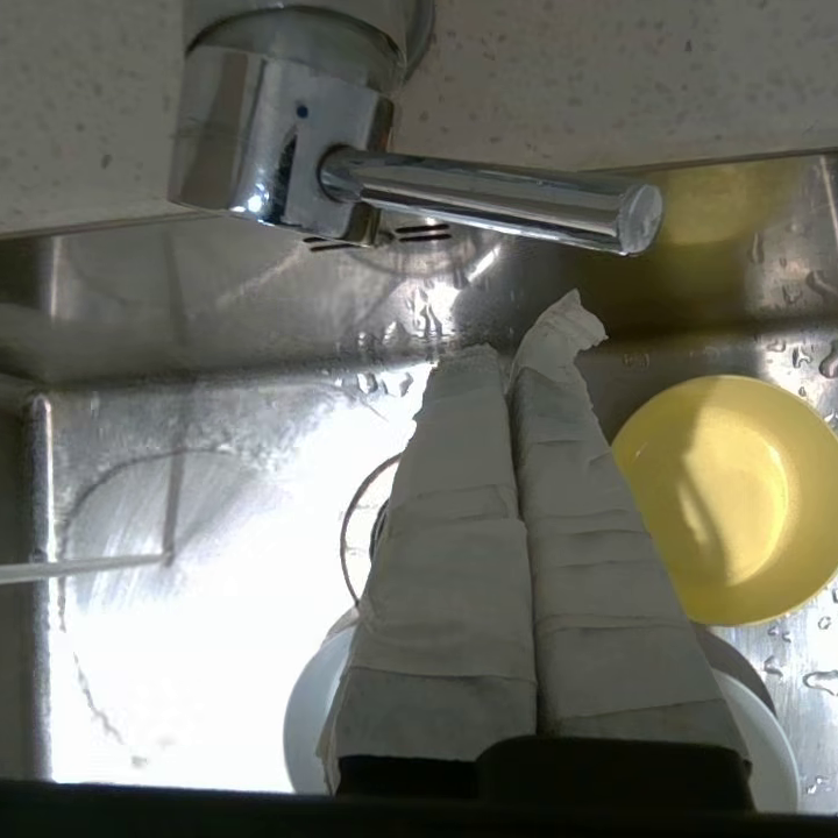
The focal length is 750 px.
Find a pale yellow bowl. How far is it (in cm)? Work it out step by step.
Position in the image: (733, 463)
Endpoints: (696, 380), (799, 604)
Size in pixels = sqrt((799 - 696)**2 + (604 - 380)**2) = 247 px
Physical size ~ 12.4 cm
Depth = focal length * physical size / size in pixels = 750 * 12.4 / 247 = 37.7 cm
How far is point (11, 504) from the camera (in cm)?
41.9
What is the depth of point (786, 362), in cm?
40.0
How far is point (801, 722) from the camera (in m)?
0.39
